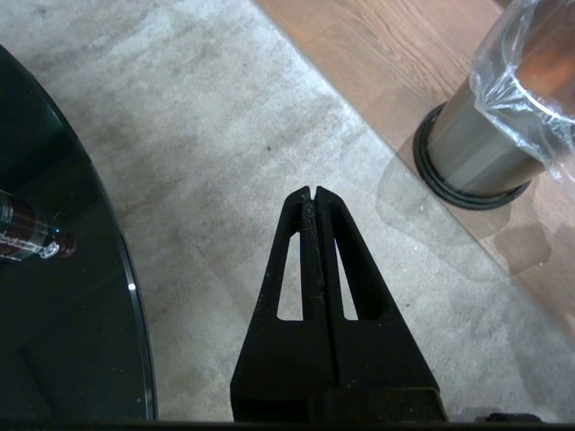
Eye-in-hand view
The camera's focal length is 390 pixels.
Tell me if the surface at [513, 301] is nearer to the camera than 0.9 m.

Yes.

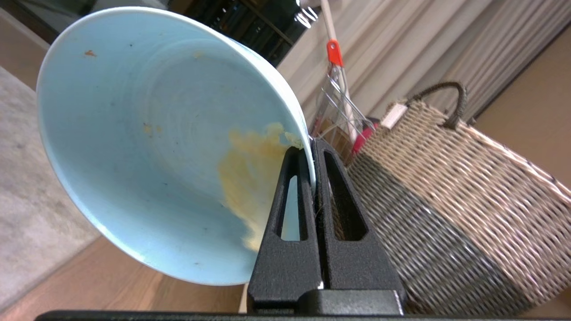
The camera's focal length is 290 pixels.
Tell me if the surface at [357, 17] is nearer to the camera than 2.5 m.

Yes.

